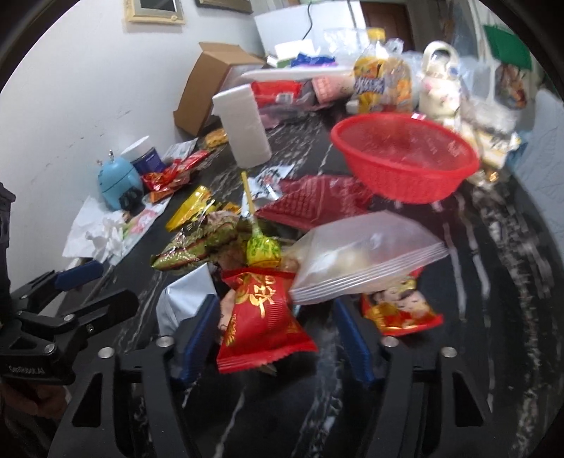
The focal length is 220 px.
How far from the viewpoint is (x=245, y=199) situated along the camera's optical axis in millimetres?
249

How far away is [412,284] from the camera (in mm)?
115

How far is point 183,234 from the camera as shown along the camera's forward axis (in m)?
0.161

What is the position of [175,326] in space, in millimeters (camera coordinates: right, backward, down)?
(-71, -131, 59)

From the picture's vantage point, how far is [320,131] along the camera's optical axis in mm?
384

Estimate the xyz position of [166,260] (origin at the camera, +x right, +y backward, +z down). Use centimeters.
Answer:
(-8.2, -14.6, 1.5)

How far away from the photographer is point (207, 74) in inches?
14.85

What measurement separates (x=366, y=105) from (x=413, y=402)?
40.2cm

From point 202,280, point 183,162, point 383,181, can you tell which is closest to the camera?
point 202,280

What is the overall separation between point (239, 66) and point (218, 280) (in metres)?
0.517

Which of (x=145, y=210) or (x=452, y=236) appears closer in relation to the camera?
(x=452, y=236)

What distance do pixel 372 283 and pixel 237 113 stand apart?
0.286 metres

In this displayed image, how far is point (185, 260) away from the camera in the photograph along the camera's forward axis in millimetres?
151

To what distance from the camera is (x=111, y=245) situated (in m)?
0.265

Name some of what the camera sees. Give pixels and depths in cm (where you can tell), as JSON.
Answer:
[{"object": "green lollipop", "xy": [263, 250], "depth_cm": 14.3}, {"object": "empty red basket", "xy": [405, 176], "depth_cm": 15.3}, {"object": "clear zip bag", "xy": [360, 254]}]

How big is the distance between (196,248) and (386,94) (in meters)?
0.342

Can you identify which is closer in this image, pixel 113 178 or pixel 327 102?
pixel 113 178

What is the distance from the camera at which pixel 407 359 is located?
2.34 inches
